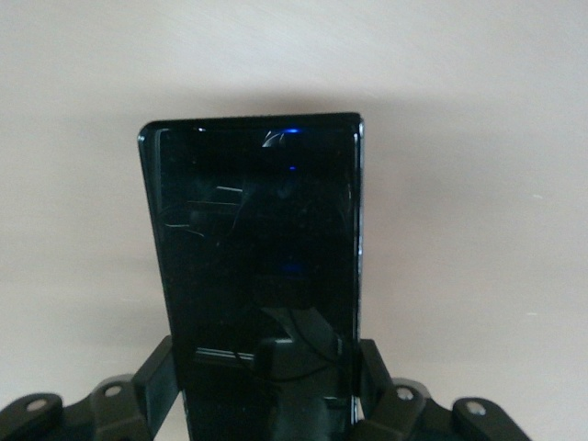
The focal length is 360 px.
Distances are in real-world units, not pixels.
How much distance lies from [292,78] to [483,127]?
0.107m

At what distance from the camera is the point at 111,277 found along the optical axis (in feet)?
0.771

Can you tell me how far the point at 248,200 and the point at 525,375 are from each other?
0.264 metres

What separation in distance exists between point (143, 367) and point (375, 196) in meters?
0.147

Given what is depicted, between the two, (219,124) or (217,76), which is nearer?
(219,124)

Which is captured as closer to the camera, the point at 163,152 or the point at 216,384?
the point at 163,152

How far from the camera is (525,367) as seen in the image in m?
0.256

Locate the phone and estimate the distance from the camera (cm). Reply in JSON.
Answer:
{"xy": [254, 248], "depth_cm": 11.6}

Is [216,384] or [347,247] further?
[216,384]

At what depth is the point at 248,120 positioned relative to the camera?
0.344 ft

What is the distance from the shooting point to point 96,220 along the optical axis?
22.0 centimetres

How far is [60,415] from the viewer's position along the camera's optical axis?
0.104 m

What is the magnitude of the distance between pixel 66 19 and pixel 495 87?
222mm

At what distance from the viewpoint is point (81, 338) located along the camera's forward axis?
0.256 meters

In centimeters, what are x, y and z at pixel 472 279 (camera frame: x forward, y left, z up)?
(22.9, -11.4, -3.7)

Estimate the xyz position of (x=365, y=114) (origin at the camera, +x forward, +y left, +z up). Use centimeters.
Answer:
(19.2, -3.7, 5.8)

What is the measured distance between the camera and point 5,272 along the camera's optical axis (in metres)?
0.236

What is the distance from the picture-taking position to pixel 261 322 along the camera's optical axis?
124mm
